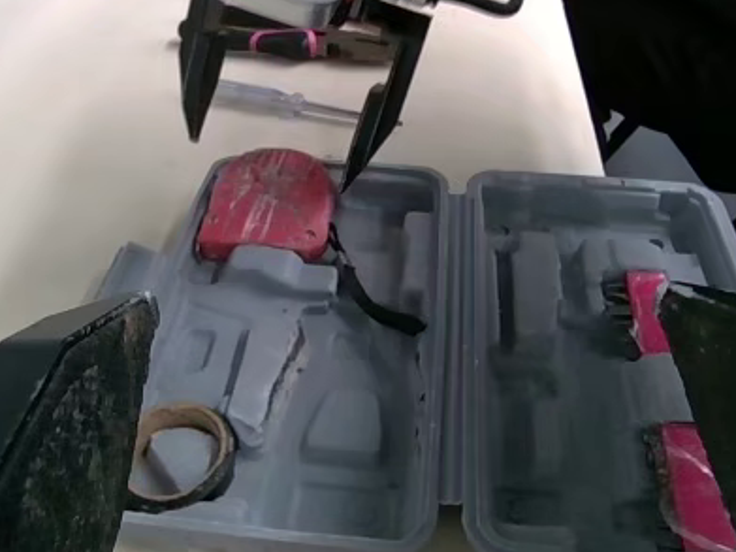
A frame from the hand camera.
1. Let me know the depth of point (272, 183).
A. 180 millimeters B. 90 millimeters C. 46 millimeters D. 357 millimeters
D
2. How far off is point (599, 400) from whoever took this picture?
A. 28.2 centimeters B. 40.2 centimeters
A
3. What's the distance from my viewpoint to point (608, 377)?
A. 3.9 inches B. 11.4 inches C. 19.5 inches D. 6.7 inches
B
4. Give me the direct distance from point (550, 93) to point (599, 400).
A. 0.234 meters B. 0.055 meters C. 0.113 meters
A
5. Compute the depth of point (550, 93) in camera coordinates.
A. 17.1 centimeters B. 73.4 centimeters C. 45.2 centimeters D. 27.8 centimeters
C
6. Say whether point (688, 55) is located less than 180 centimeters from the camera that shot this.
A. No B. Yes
B
